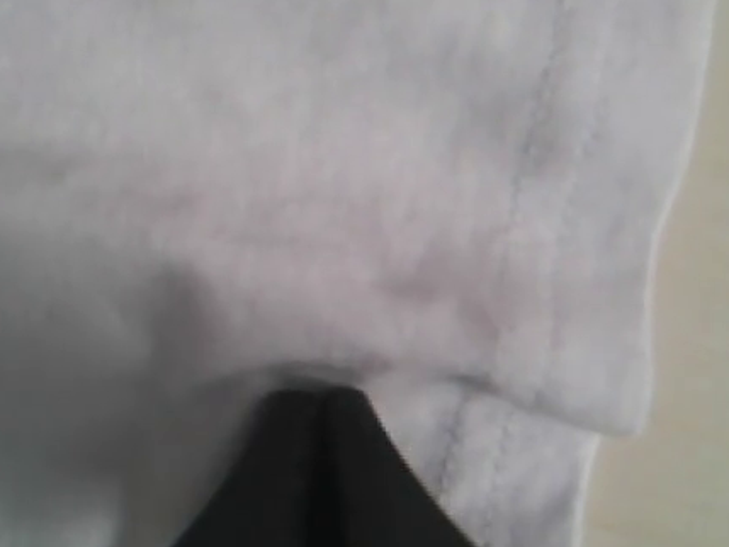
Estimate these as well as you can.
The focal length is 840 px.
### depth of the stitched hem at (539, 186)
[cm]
12.3 cm

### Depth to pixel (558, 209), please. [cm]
12.3 cm

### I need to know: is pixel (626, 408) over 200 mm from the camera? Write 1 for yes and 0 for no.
0

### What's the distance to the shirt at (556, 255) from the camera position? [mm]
123 mm

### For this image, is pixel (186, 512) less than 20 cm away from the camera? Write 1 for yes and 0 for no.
1

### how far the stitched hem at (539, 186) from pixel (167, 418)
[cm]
6.3 cm

